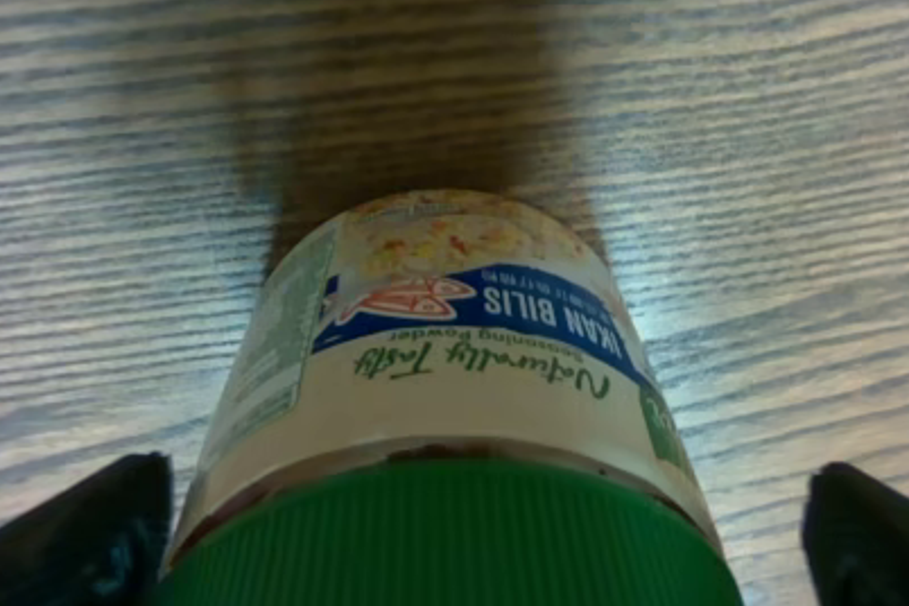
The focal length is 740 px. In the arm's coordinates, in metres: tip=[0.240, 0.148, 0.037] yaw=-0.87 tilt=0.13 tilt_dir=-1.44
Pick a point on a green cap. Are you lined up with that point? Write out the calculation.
Green cap: pixel (426, 548)
Going straight down, the gripper lands at: (466, 301)
Error right in the picture ≈ -0.008 m
Error up in the picture ≈ 0.023 m (measured parallel to the ground, though from here the point appears below the landing spot)
Picture right, in the arm's axes = (cos(yaw), sin(yaw)) = (cos(-0.87), sin(-0.87)) = (0.645, -0.764)
Picture up, in the arm's axes = (-sin(yaw), cos(yaw)) = (0.764, 0.645)
Move = error right × picture right + error up × picture up = -0.008 × (0.645, -0.764) + 0.023 × (0.764, 0.645) = (0.012, 0.021) m
New position = tip + move = (0.240, 0.148) + (0.012, 0.021) = (0.252, 0.169) m
Length of the move = √(0.012² + 0.021²) = 0.024 m
Lined up (within 0.02 m)? 0.024 ≥ 0.02, so no
